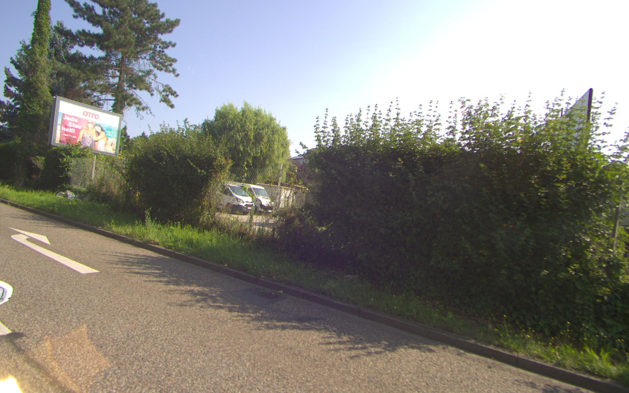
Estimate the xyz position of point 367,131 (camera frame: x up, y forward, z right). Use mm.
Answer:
(1541, 7003, 1117)

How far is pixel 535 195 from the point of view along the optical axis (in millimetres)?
4873

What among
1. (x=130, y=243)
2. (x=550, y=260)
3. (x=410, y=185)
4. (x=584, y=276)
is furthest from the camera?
(x=130, y=243)

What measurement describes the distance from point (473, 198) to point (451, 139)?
3.49ft

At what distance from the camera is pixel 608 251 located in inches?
174

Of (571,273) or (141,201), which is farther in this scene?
(141,201)

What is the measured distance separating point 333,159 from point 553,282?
14.2 feet

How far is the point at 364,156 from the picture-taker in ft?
19.7

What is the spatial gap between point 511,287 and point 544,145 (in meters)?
2.12

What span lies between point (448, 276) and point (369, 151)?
103 inches

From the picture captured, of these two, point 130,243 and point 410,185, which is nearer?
point 410,185

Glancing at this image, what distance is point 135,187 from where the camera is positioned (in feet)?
40.5

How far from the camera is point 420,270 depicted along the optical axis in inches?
225

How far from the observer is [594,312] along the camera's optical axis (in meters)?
4.29

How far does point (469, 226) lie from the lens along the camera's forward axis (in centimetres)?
521

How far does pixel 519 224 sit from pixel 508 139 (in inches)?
52.9

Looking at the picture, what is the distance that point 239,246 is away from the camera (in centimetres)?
760

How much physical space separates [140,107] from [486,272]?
2526 cm

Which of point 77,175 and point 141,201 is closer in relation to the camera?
point 141,201

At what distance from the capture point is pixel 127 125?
27.0m

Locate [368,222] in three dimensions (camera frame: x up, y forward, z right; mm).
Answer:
(-309, 6086, 992)

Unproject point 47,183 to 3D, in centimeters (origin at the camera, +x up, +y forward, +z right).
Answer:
(117, 1768, -1471)

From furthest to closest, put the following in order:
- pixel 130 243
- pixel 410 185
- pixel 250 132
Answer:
pixel 250 132, pixel 130 243, pixel 410 185
